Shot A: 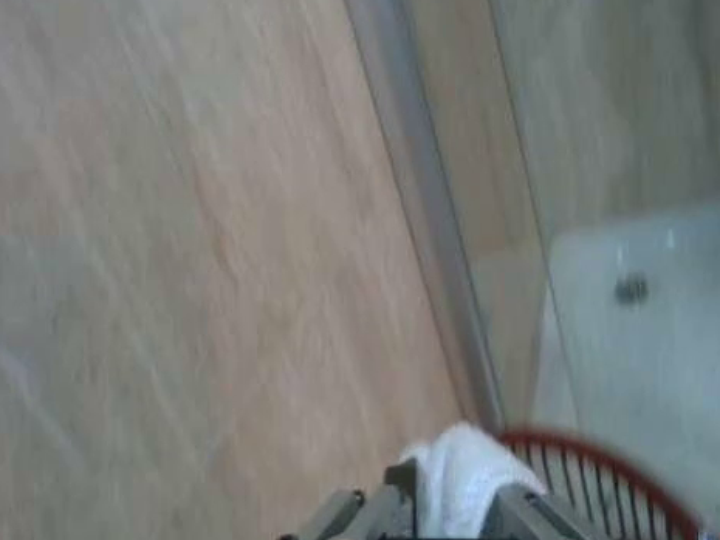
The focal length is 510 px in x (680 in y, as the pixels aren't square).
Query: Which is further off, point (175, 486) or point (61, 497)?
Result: point (175, 486)
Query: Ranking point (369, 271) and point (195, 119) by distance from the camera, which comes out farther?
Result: point (369, 271)
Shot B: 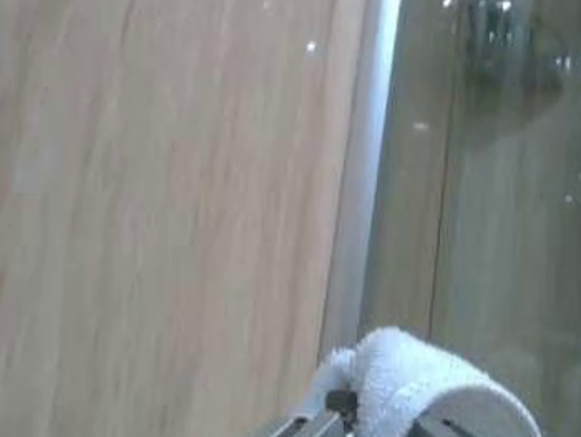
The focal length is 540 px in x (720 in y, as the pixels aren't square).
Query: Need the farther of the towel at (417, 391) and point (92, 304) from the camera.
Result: point (92, 304)
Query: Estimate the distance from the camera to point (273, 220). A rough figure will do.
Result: about 49 centimetres
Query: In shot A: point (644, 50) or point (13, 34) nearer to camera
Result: point (13, 34)
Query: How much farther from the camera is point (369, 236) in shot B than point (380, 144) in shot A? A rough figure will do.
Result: 13 centimetres
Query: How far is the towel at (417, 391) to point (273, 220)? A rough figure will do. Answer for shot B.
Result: about 34 centimetres
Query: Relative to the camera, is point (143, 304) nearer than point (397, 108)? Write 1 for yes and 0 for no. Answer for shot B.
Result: 1
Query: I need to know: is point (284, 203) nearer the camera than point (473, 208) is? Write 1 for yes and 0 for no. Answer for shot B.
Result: 1
